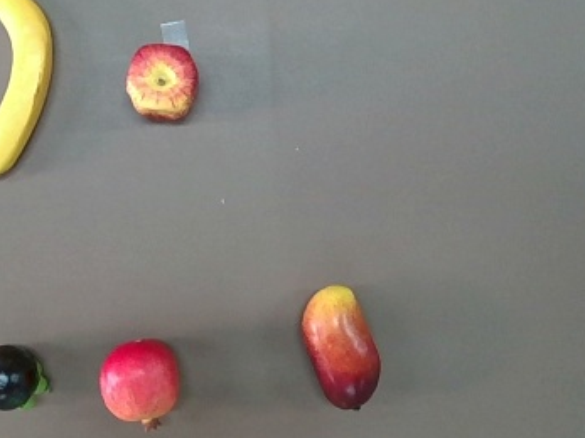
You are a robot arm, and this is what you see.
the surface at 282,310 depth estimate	66.8 centimeters
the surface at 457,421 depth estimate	70.1 centimeters
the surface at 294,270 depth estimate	66.6 centimeters
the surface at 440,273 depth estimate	68.2 centimeters
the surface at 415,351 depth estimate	68.8 centimeters
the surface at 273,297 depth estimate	66.6 centimeters
